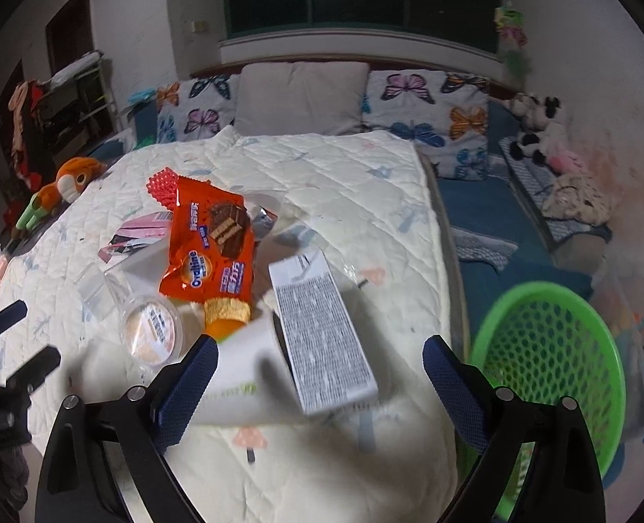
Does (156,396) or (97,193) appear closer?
(156,396)

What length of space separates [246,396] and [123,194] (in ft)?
1.674

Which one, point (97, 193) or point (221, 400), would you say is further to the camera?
point (97, 193)

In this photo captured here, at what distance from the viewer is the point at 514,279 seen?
2.012 feet

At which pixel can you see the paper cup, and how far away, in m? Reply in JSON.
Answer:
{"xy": [245, 369], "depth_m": 0.140}

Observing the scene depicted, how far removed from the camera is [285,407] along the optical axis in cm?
13.8

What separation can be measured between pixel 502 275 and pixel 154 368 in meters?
0.793

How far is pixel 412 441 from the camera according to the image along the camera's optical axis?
151mm

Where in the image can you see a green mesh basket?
[547, 356]

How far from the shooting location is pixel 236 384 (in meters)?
0.137

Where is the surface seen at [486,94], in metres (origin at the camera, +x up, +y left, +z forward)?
(0.724, -0.708, 0.813)

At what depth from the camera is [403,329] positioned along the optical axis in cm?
21.6

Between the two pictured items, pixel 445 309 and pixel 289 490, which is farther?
pixel 445 309

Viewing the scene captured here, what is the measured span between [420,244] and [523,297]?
0.440 ft

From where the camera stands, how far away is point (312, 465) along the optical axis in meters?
0.144

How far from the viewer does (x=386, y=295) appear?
0.242 m

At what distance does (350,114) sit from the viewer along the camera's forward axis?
0.973 meters

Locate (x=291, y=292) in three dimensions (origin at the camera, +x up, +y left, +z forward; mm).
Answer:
(-20, 19, 169)

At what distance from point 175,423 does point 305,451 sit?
4.93 inches
